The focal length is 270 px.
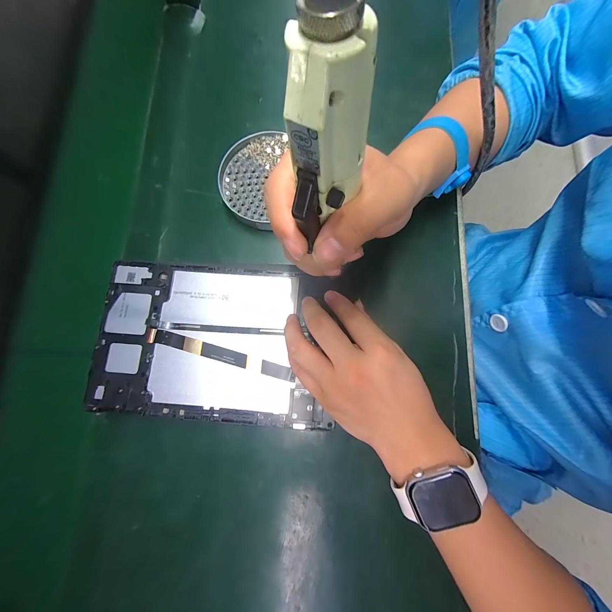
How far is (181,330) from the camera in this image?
27.3 cm

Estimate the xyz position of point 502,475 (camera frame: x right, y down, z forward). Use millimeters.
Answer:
(236, 203, 327)

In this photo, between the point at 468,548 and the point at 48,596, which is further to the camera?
the point at 48,596

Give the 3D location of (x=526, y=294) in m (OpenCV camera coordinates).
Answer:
(0.228, -0.012, 0.281)

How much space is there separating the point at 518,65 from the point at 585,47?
0.145 ft

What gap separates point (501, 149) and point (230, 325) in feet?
1.066

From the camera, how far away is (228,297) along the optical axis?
0.280 metres

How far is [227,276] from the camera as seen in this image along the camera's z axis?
28.4 centimetres

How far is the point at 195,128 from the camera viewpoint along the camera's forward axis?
0.349 m

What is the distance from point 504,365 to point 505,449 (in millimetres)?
93

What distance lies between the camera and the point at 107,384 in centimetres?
26.3

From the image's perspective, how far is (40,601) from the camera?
25.8cm

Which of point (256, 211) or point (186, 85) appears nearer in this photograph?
point (256, 211)

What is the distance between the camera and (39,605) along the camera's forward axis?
256 mm

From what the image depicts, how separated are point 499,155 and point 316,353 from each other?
0.278 m

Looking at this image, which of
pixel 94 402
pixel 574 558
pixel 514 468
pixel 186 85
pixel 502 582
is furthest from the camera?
pixel 574 558

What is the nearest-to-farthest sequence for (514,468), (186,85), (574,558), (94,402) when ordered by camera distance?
1. (94,402)
2. (514,468)
3. (186,85)
4. (574,558)

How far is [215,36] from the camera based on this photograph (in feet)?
1.257

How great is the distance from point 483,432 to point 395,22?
21.67 inches

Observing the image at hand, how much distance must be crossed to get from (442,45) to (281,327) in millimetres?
443

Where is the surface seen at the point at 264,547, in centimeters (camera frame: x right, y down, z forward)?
(-3.9, 22.7, 25.6)

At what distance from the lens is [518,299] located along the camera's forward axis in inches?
11.17
